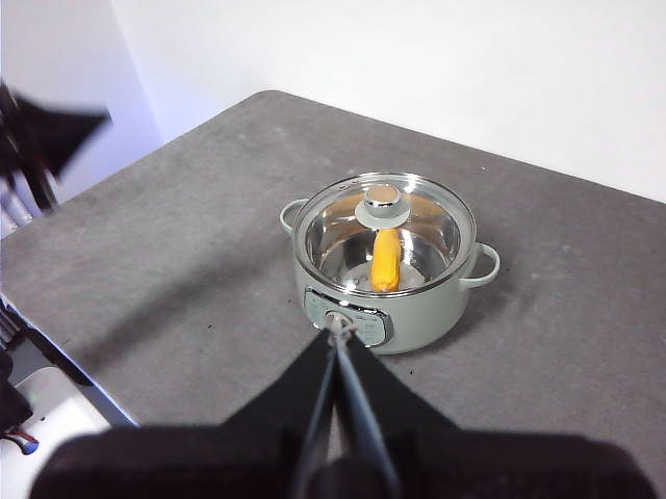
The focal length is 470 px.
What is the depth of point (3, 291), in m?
0.77
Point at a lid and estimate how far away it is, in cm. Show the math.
Location: (384, 222)
Endpoints: (295, 234), (475, 234)
Apparent size = 475 − 295 = 180 px
True size ≈ 23.3 cm
Depth = focal length × true size / apparent size = 470 × 23.3 / 180 = 60.8 cm
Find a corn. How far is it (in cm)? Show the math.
Location: (385, 261)
Endpoints: (371, 259), (399, 261)
Apparent size = √((399 − 371)² + (261 − 259)²) = 28 px
True size ≈ 3.8 cm
Depth = focal length × true size / apparent size = 470 × 3.8 / 28 = 63.8 cm
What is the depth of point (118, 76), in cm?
144.1
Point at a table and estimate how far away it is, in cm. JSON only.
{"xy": [178, 261], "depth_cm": 78.5}
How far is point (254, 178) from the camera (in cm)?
93.6
